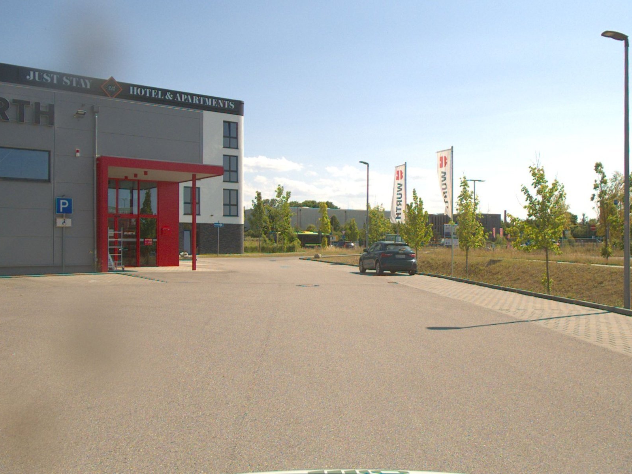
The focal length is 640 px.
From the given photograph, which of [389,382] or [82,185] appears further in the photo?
[82,185]

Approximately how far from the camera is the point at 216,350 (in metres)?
8.71

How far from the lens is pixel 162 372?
722 centimetres

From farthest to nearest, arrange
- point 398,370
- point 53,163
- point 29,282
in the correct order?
point 53,163
point 29,282
point 398,370

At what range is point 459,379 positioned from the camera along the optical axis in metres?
6.89

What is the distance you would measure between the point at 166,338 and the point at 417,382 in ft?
14.7

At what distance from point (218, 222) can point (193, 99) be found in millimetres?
13570

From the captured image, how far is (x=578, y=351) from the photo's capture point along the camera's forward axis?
8.67 m

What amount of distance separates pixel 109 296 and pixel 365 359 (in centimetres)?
1011

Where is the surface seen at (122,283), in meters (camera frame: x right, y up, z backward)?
(-6.16, -1.42, -20.37)

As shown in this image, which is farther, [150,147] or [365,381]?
[150,147]

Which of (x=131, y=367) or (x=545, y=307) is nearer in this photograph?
(x=131, y=367)

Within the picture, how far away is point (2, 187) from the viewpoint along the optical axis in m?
23.3

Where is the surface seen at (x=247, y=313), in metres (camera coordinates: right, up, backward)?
(-1.39, -1.47, -12.99)

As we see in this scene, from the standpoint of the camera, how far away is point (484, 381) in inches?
273

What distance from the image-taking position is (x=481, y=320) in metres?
11.9

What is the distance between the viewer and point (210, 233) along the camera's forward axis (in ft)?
201

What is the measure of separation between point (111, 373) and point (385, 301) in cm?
922

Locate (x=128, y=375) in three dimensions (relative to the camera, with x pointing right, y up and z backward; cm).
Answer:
(-206, -144, -703)

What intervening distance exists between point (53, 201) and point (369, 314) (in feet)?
53.9

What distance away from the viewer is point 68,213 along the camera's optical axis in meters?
24.8

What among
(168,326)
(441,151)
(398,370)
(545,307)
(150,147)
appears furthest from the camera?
(441,151)

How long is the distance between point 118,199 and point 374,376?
25.3 meters
